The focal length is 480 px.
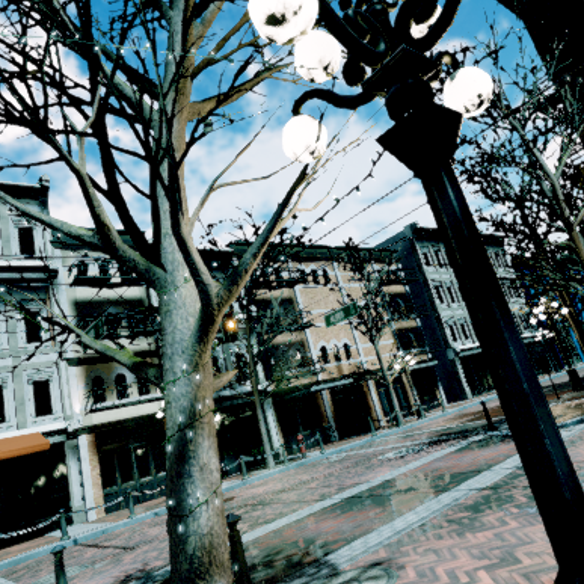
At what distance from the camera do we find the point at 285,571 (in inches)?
242

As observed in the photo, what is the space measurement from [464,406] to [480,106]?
27.5 m

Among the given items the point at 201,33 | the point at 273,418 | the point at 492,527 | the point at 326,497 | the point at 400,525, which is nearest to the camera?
the point at 201,33

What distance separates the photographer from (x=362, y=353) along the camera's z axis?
30.8m

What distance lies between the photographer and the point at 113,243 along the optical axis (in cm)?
303

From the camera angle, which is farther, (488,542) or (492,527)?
(492,527)

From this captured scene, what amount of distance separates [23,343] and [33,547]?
313 inches

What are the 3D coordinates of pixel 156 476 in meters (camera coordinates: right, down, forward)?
(-5.71, 7.70, 20.49)

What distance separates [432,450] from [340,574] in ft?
29.8

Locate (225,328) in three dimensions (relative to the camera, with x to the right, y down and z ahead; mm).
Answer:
(-1964, 1051, 14252)

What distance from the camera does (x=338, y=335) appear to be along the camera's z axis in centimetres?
3030

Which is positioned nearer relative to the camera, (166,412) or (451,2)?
(451,2)

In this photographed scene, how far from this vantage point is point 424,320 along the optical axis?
1465 inches

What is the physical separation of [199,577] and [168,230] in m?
2.11

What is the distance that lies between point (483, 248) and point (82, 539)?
15623mm

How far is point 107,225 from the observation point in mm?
2953

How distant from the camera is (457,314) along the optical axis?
3762 cm

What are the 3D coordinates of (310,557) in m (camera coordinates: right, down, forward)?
(0.23, 3.48, 6.47)

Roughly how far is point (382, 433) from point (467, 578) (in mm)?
19019

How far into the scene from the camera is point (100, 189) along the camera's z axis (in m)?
3.14

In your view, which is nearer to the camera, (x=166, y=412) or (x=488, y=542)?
(x=166, y=412)

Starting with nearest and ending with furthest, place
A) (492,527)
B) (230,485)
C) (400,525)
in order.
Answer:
(492,527) < (400,525) < (230,485)

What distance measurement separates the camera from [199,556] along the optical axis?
8.48ft
